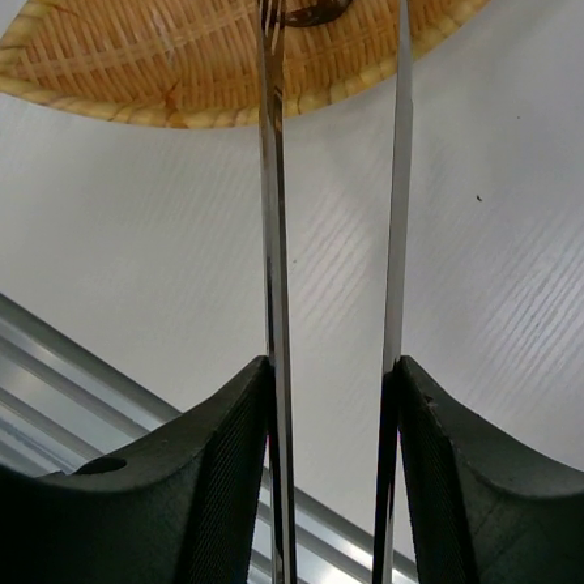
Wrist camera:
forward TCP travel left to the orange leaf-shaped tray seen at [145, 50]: 14.1 centimetres.
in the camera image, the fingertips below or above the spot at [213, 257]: Below.
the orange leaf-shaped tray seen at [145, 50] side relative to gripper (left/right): Left.
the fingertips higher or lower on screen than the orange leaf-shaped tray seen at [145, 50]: Lower.
